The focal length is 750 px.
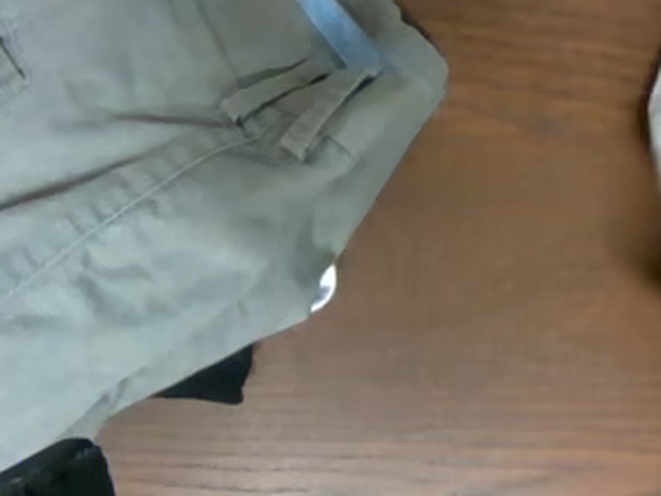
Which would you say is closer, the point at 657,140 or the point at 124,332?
the point at 124,332

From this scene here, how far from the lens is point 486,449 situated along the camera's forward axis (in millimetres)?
381

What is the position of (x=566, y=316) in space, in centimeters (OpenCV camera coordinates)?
(12.6, 3.7, 38.5)

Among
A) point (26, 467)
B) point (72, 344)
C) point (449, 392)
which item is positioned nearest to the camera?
point (26, 467)

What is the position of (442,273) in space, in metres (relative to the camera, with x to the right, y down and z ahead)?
(0.060, 0.013, 0.390)

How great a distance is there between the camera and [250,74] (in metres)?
0.29

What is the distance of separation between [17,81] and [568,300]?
0.27 m

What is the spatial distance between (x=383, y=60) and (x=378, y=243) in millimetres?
107

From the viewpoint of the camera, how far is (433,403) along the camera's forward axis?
1.259 feet

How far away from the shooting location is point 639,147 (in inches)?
15.41

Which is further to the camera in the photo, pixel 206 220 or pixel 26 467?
pixel 206 220

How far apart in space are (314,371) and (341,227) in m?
0.08

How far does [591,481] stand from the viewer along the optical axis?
1.236 feet

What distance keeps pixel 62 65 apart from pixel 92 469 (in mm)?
216

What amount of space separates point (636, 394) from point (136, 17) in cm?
30.1

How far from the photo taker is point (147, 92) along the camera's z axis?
0.28 meters

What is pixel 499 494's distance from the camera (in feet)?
1.24

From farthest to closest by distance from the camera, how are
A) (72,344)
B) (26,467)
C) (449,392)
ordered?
(449,392) > (72,344) > (26,467)

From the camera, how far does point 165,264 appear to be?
0.872 feet

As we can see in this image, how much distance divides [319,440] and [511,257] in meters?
0.14

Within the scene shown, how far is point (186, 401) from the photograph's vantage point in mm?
389

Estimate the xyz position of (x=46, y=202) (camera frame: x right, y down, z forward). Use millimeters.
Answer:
(-91, -16, 264)

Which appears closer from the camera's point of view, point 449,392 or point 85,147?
point 85,147
